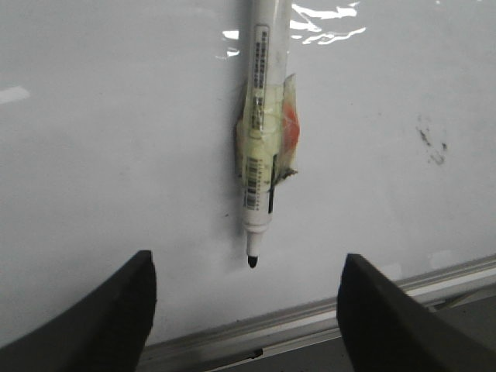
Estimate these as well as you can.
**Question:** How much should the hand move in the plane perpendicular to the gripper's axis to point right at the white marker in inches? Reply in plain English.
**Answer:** The alignment correction needed for the white marker in the gripper's own frame is 0 inches right and 1 inch up.

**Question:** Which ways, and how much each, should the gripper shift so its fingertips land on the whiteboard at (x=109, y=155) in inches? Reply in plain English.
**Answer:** Reaching the whiteboard means the fingers travel 2 inches left, 1 inch up and 3 inches forward.

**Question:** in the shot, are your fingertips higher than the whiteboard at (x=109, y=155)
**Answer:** No.

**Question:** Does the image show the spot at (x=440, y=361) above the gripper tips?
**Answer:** No.

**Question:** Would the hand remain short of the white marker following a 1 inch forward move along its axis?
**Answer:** Yes

